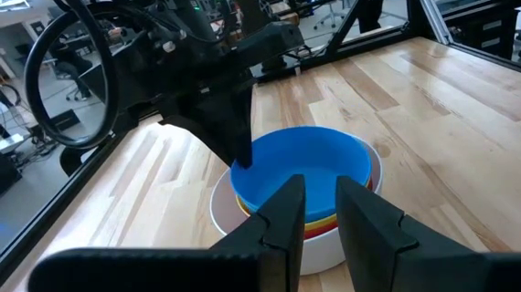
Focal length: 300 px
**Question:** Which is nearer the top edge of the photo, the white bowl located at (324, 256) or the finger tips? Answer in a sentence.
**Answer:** The finger tips are closer to the top edge than the white bowl located at (324, 256).

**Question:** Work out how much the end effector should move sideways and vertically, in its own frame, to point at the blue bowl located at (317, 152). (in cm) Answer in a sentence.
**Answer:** It's 1.3 centimetres to the right and 6.0 centimetres down in the gripper's frame.

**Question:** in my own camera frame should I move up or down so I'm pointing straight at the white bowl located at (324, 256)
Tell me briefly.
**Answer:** Down in the wrist-cam view.

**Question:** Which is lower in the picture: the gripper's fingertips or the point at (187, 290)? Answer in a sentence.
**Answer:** In the picture, the point at (187, 290) appears lower than the gripper's fingertips.

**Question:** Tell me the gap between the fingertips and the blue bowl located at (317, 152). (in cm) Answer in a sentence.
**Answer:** I estimate 20.0 centimetres.

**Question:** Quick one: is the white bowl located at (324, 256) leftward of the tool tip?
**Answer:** Nope

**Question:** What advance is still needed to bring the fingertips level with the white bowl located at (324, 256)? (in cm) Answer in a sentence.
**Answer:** It's 8.8 centimetres.

